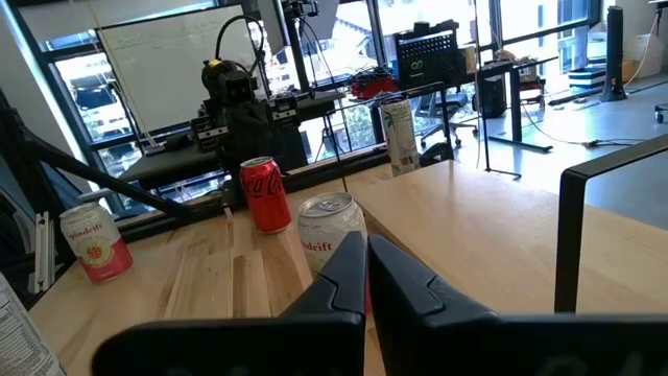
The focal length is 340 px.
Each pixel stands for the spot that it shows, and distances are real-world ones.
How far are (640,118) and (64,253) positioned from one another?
13.716ft

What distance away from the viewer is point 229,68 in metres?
0.587

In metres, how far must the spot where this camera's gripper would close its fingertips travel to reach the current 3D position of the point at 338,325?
0.075

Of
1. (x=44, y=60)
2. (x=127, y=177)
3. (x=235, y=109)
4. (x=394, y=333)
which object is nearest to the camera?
(x=394, y=333)

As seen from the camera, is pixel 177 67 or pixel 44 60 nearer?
pixel 177 67

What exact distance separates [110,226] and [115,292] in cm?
10.7

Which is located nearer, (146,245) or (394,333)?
(394,333)

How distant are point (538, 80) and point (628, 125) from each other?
3.221 ft

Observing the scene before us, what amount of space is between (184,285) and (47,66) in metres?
3.461

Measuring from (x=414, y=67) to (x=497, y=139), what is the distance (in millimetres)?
1553

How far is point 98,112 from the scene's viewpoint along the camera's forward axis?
9.993 ft

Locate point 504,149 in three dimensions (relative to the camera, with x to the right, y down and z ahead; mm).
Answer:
(1537, -360, 3184)

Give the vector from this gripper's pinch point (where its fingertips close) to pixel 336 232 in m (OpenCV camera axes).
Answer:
(-0.015, 0.021, 0.195)

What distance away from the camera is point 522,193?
0.426 metres

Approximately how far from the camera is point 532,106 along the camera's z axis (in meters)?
3.943

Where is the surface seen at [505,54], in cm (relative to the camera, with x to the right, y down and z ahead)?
(145.5, -118.3, 298.6)

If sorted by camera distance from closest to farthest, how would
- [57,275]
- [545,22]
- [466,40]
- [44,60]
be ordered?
[57,275], [466,40], [44,60], [545,22]

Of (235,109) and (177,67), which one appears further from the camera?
(177,67)

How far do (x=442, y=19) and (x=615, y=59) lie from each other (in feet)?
9.141

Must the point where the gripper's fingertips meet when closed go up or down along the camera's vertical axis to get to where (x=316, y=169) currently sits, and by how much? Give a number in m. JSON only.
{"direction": "up", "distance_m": 0.063}

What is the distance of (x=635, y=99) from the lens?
3.674m

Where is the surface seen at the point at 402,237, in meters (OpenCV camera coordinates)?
(0.070, 0.057, 0.394)

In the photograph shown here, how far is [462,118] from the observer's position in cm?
363.0

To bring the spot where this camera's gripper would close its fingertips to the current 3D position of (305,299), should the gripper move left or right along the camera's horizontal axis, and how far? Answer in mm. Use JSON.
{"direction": "left", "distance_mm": 17}

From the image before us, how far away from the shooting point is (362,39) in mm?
3298

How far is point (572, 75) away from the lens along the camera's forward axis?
423.1 cm

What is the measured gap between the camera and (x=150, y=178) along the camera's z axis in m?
1.074
